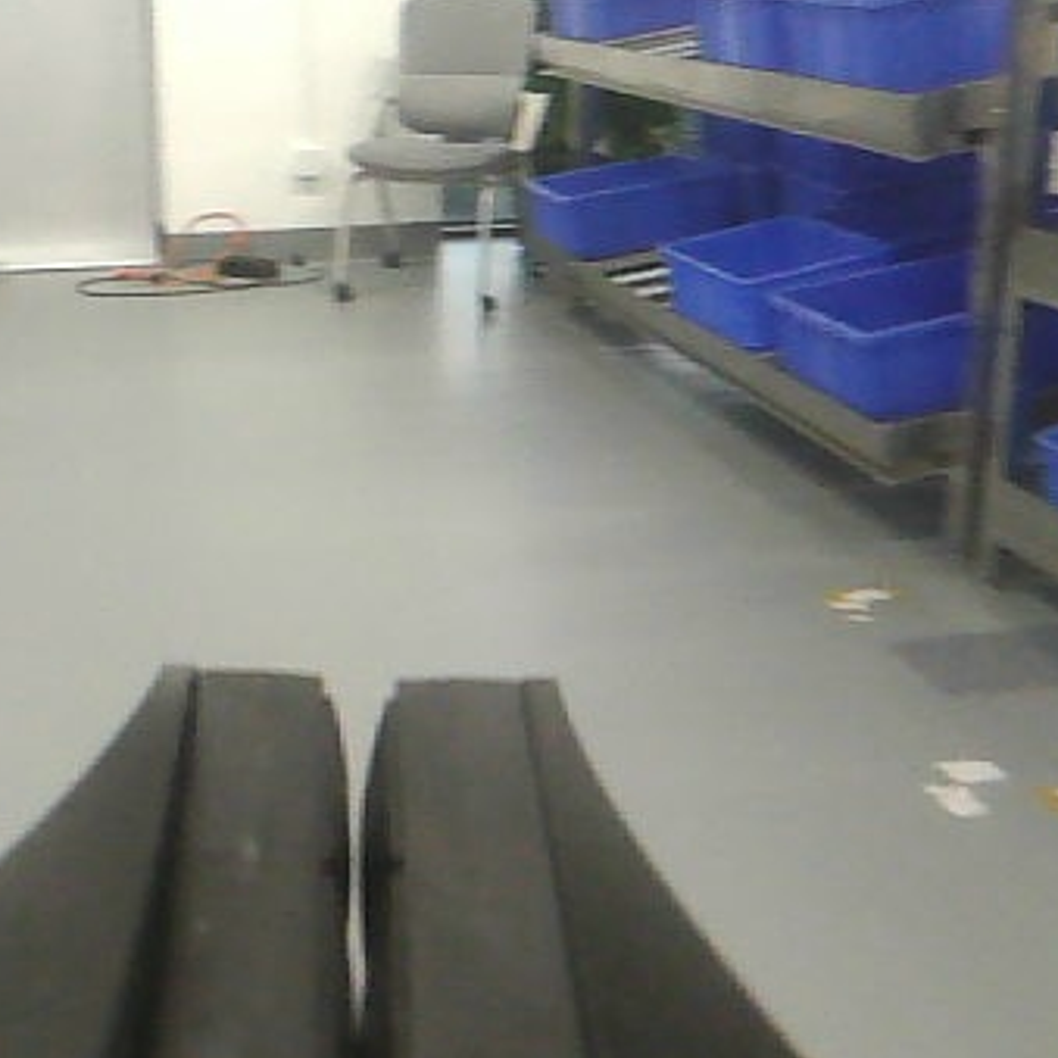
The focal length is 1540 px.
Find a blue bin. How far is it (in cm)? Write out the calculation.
Pixel: (728, 276)
Endpoints: (672, 305), (888, 257)
Size in the image = √((888 − 672)² + (305 − 257)²) = 221 px
Physical size ≈ 42.3 cm
Depth = focal length × physical size ÷ size in the image = 1540 × 42.3 ÷ 221 = 294.8 cm
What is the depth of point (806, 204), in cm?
356.3
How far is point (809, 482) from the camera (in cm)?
283.5
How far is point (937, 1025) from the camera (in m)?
1.49
